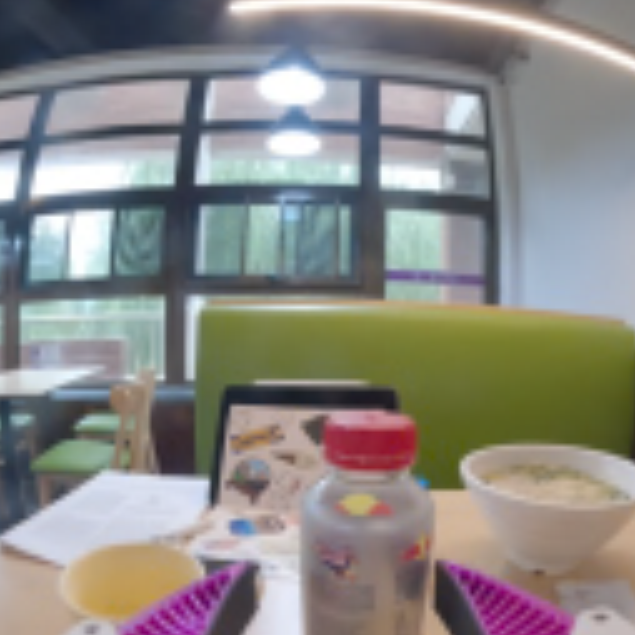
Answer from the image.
Prompt: How far away from the viewer does the point at (607, 217) sit? I need it in m. Reply in plain English.
Response: Along the camera's viewing axis, the point at (607, 217) is 1.58 metres out.

Prompt: Which lies at a shorter distance from the camera: the yellow cup at (132, 582) or the tablet at (287, 452)? Reply in plain English.
Response: Of the yellow cup at (132, 582) and the tablet at (287, 452), the lower depth value goes to the yellow cup.

Prompt: Looking at this photo, is the green bench at (432, 362) or the bottle at (367, 582) farther from where the picture was taken? Reply in plain English.
Response: From the camera's viewpoint, the farther of the green bench at (432, 362) and the bottle at (367, 582) is the green bench.

Prompt: Please report the distance between the lens and the point at (222, 282). I need it in m. Reply in plain English.
Response: From the lens, the point at (222, 282) is about 2.96 metres away.

Prompt: What's the range from the camera to the point at (282, 287)? I need it in m. Reply in plain English.
Response: The z-distance from the camera to the point at (282, 287) is 2.99 metres.

